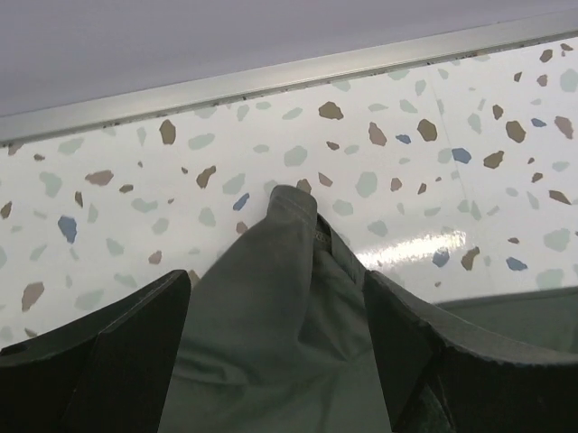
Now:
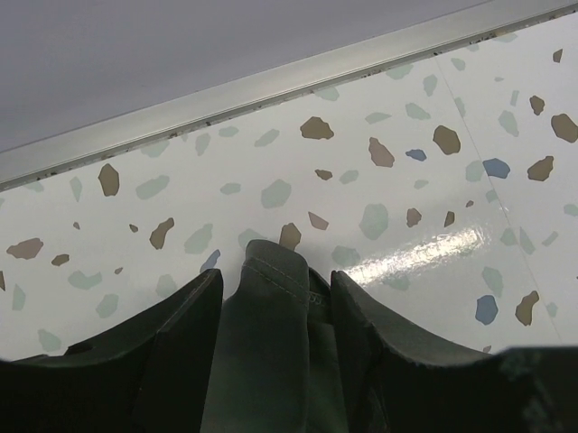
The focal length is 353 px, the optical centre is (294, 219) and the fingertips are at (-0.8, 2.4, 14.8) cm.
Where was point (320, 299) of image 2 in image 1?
[321, 236]
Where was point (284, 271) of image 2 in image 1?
[299, 208]
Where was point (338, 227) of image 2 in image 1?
[339, 186]
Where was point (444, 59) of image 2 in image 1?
[433, 68]
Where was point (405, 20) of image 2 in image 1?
[408, 35]
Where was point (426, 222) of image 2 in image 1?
[405, 189]
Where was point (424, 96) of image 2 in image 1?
[415, 95]
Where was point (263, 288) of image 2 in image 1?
[284, 218]
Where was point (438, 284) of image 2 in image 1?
[408, 235]
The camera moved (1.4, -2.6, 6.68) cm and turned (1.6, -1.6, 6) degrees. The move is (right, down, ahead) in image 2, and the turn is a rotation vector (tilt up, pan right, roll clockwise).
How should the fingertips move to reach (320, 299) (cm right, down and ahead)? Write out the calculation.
Same point in image 1: (321, 236)
Lens distortion: small
With the camera's turn undone = (321, 236) rotated by (-1.6, 1.6, -6) degrees = (333, 242)
Shift in y = 242 - 299 = -57 px
Pixels from centre = 242 - 219 = 23 px
Depth = (focal length * move down - pixels from centre * move ahead) / shift = (353 * (-2.6) - 23 * 6.68) / (-57) = (-917.8 - 153.64) / (-57) = -1071.44 / (-57) = 18.8 cm
Right of the camera = (x - centre x) * depth / focal length = (320 - 294) * 18.8 / 353 = 1.4 cm
Down from the camera = (y - centre y) * depth / focal length = (299 - 219) * 18.8 / 353 = 4.3 cm
Offset = (right, down, depth) - fingertips = (1.4, 4.3, 18.8) - (-0.8, 2.4, 14.8) = (2.2, 1.9, 4.0) cm
Between the fingers? no
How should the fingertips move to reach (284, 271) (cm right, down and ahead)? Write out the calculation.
Same point in image 1: (299, 208)
Lens distortion: small
With the camera's turn undone = (299, 208) rotated by (-1.6, 1.6, -6) degrees = (308, 217)
Shift in y = 217 - 271 = -54 px
Pixels from centre = 217 - 219 = -2 px
Depth = (focal length * move down - pixels from centre * move ahead) / shift = (353 * (-2.6) - (-2) * 6.68) / (-54) = (-917.8 - (-13.36)) / (-54) = -904.44 / (-54) = 16.7 cm
Right of the camera = (x - centre x) * depth / focal length = (284 - 294) * 16.7 / 353 = -0.5 cm
Down from the camera = (y - centre y) * depth / focal length = (271 - 219) * 16.7 / 353 = 2.5 cm
Offset = (right, down, depth) - fingertips = (-0.5, 2.5, 16.7) - (-0.8, 2.4, 14.8) = (0.3, 0.1, 1.9) cm
Between the fingers? maybe
